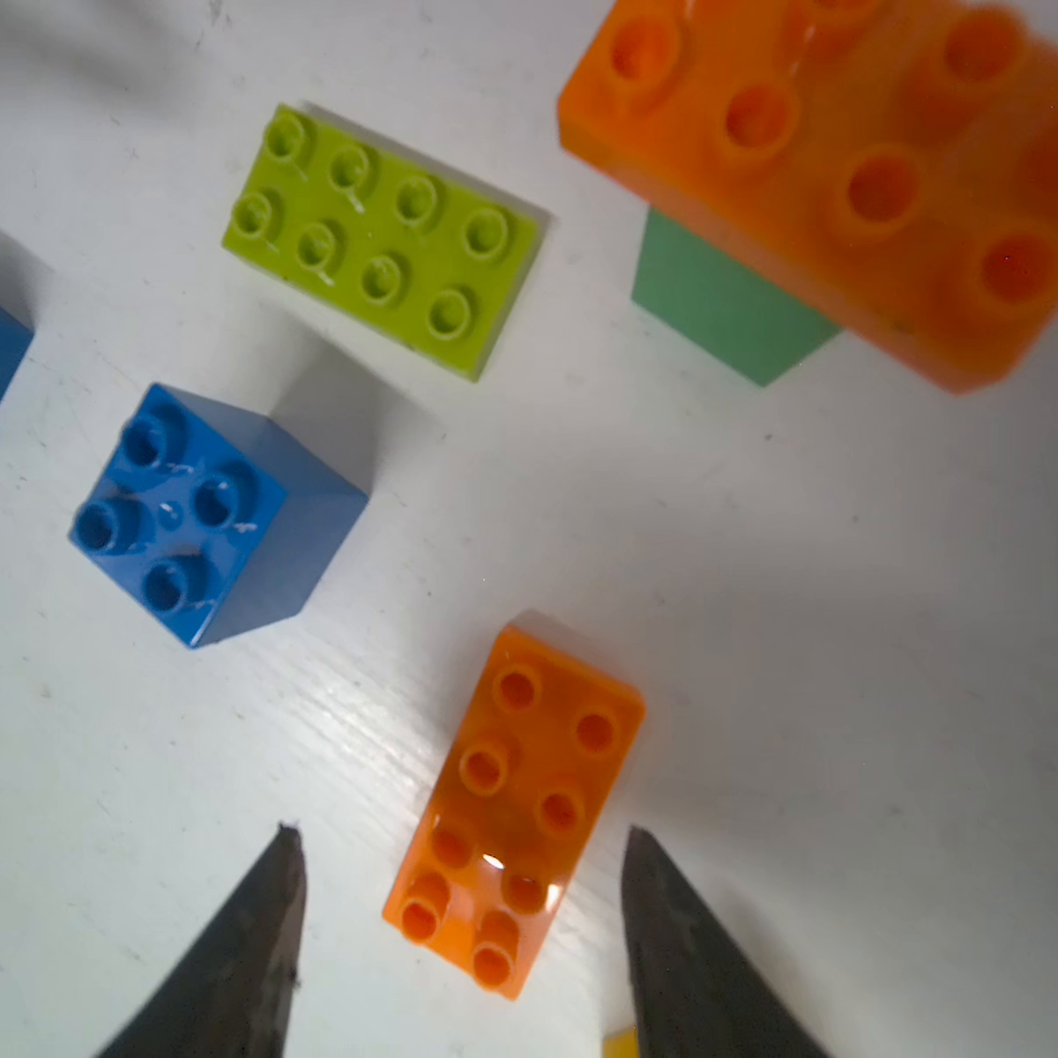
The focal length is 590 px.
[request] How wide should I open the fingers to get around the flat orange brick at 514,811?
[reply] roughly 3.1 centimetres
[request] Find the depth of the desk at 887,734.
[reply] roughly 11.4 centimetres
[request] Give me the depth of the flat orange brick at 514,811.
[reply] roughly 11.7 centimetres
